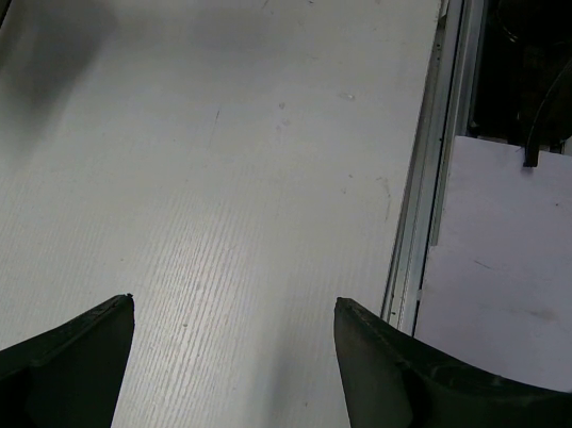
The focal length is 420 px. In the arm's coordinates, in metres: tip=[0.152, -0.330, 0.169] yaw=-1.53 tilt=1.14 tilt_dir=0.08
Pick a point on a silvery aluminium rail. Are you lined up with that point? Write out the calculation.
Silvery aluminium rail: pixel (422, 214)
Spot straight below the gripper: (259, 337)
Offset right in the image ≈ 0.122 m
Offset up in the image ≈ 0.089 m
Image right, in the arm's axes = (cos(yaw), sin(yaw)) = (cos(-1.53), sin(-1.53)) = (0.041, -0.999)
Image up, in the arm's axes = (-sin(yaw), cos(yaw)) = (0.999, 0.041)
Move = offset right · image right + offset up · image up = 0.122 · (0.041, -0.999) + 0.089 · (0.999, 0.041) = (0.094, -0.118) m
Target = tip + move = (0.152, -0.330) + (0.094, -0.118) = (0.246, -0.448) m
Length of the move = √(0.094² + (-0.118)²) = 0.151 m
Lined up (within 0.02 m)? 0.151 ≥ 0.02, so no
